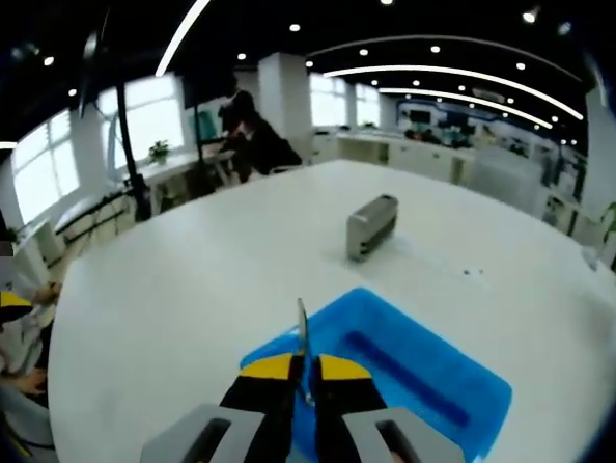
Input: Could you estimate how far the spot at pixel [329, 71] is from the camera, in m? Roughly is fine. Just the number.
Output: 4.0
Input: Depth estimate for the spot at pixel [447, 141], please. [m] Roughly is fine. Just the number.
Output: 3.8
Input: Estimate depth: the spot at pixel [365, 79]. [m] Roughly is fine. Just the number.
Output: 4.7
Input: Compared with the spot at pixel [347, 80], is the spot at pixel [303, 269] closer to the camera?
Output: yes
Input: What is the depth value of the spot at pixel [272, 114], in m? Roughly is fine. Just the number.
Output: 3.3
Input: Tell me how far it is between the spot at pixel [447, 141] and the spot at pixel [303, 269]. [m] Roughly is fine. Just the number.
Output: 5.1
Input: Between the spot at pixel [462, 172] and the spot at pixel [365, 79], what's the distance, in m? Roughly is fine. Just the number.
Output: 4.2
